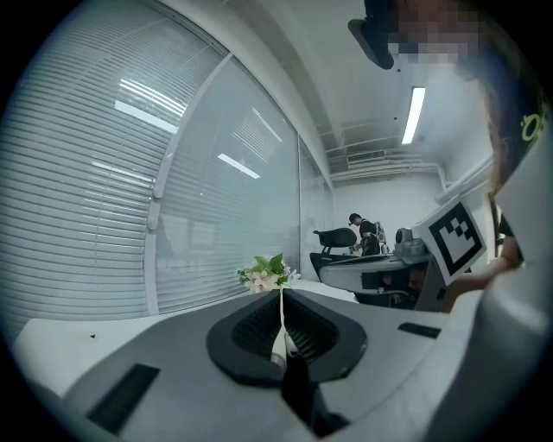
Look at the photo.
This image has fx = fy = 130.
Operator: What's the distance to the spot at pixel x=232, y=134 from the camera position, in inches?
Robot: 24 in
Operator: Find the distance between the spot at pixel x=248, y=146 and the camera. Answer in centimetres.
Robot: 71 cm
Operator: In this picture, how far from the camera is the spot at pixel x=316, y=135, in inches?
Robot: 93 in
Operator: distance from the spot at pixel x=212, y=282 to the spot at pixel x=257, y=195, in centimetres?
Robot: 52 cm
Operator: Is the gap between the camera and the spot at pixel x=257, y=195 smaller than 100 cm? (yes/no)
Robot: Yes
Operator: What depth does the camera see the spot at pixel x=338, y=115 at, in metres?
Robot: 1.98 m
